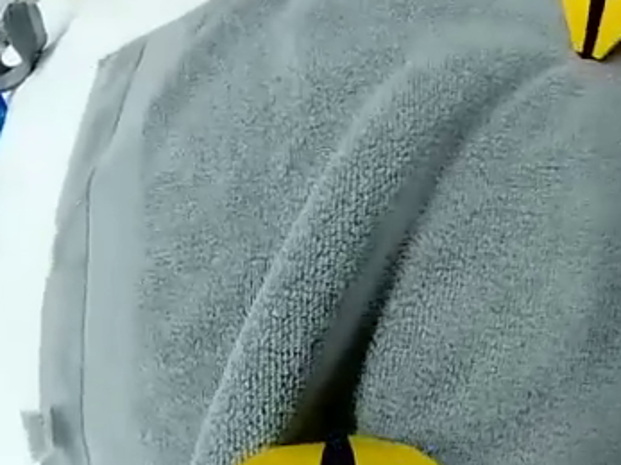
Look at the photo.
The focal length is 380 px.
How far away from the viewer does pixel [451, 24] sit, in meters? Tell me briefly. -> From the lens, pixel [451, 24] is about 0.140 m away.
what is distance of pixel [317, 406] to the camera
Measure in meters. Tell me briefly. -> The camera is separated from pixel [317, 406] by 0.109 m.
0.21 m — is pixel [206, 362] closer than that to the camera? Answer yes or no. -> Yes.
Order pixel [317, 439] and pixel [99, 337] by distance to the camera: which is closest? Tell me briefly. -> From the camera's viewpoint, the closer of pixel [317, 439] and pixel [99, 337] is pixel [317, 439].
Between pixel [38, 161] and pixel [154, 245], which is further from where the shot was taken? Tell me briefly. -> Of the two, pixel [154, 245] and pixel [38, 161], the farther is pixel [38, 161].
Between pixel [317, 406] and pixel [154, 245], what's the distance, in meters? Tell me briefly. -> A straight line from pixel [317, 406] to pixel [154, 245] would be 0.112 m long.
